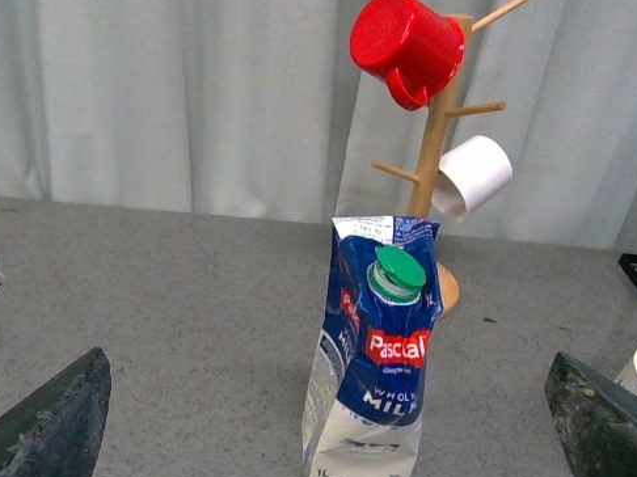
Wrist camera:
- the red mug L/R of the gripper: right
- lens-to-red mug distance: 40 centimetres
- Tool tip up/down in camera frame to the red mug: up
